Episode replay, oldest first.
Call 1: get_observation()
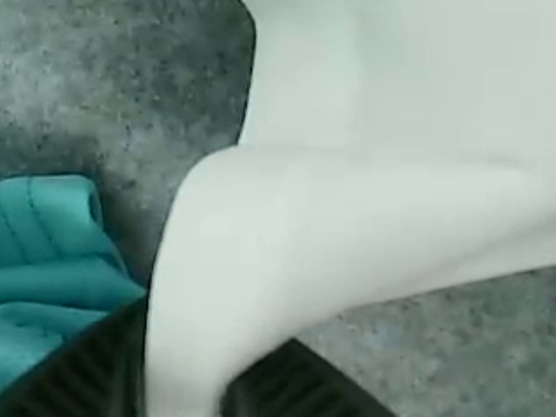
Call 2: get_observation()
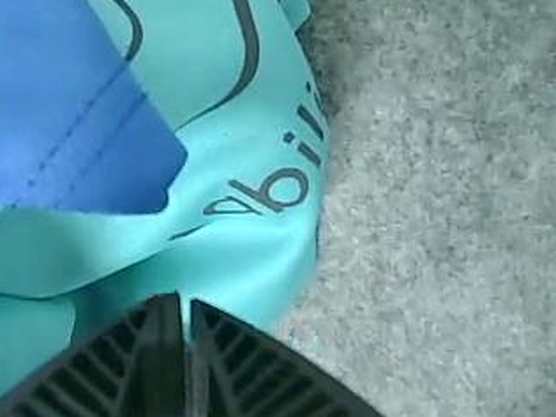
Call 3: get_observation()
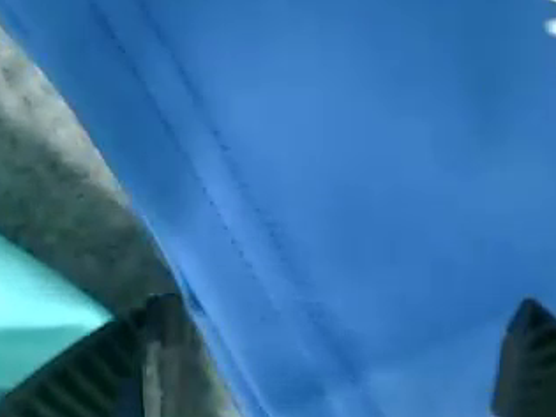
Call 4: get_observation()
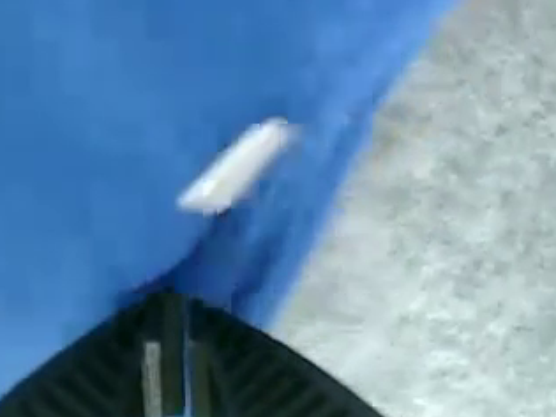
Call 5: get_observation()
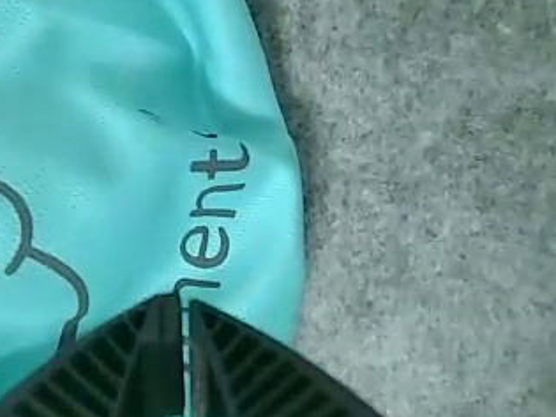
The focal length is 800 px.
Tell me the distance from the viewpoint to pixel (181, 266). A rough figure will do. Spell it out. nineteen centimetres
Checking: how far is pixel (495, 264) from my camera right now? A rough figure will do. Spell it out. twenty-four centimetres
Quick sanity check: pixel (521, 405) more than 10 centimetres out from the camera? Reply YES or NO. YES
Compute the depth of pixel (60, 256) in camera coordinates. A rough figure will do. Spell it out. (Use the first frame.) fifteen centimetres
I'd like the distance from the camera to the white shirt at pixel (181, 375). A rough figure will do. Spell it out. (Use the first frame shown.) twelve centimetres
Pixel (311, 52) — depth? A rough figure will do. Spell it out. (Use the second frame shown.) twenty-three centimetres
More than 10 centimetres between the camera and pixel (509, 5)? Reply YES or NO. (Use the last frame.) YES
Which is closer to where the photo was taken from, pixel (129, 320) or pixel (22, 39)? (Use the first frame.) pixel (129, 320)
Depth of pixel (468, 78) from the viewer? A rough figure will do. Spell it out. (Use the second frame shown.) twenty-three centimetres
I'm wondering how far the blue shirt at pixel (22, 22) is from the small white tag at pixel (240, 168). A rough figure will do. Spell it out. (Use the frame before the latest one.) four centimetres
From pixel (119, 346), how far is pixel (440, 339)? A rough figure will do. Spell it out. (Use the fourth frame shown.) eight centimetres
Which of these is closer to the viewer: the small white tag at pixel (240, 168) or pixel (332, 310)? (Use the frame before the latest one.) the small white tag at pixel (240, 168)
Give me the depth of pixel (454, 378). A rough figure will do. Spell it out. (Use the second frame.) twenty-five centimetres
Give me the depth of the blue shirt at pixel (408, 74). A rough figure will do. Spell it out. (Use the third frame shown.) thirteen centimetres
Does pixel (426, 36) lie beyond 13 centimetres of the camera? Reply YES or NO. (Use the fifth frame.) YES
